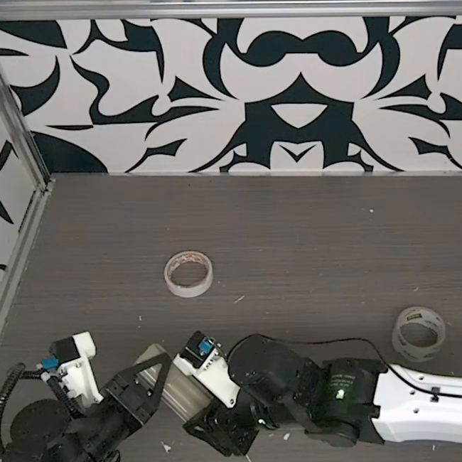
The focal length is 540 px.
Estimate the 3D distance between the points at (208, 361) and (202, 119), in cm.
66.2
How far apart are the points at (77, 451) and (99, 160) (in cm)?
79.8
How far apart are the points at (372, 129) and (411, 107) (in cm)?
9.9
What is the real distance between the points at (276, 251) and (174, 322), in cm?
24.5
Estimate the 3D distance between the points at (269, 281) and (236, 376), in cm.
50.2
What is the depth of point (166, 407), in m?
0.701
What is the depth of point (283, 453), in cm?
85.2
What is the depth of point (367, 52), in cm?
103.9
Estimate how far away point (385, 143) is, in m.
1.213
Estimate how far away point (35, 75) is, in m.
1.074
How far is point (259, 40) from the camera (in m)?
1.020
